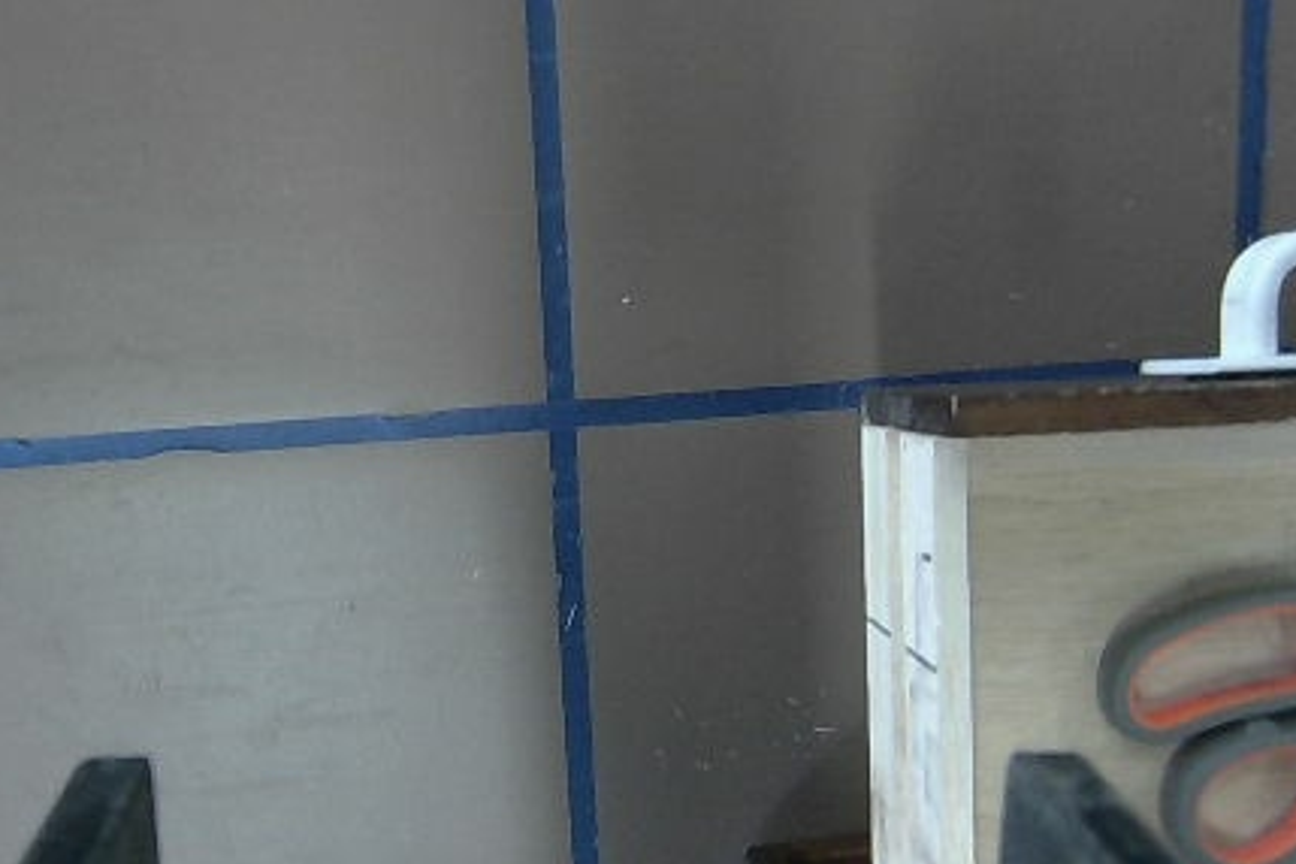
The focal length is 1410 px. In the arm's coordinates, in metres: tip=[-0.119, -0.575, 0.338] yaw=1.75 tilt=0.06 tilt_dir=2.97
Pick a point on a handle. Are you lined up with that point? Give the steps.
Handle: at (1255, 793)
Spot straight below the gripper: (512, 397)
Offset right in the image ≈ 0.203 m
Offset up in the image ≈ -0.099 m
Image right, in the arm's axes = (cos(yaw), sin(yaw)) = (cos(1.75), sin(1.75)) = (-0.178, 0.984)
Image up, in the arm's axes = (-sin(yaw), cos(yaw)) = (-0.984, -0.178)
Move = offset right * image right + offset up * image up = 0.203 * (-0.178, 0.984) + (-0.099) * (-0.984, -0.178) = (0.061, 0.217) m
New position = tip + move = (-0.119, -0.575) + (0.061, 0.217) = (-0.058, -0.358) m
Length of the move = sqrt(0.061^2 + 0.217^2) = 0.225 m
Lined up (within 0.02 m)? 0.225 >= 0.02, so no
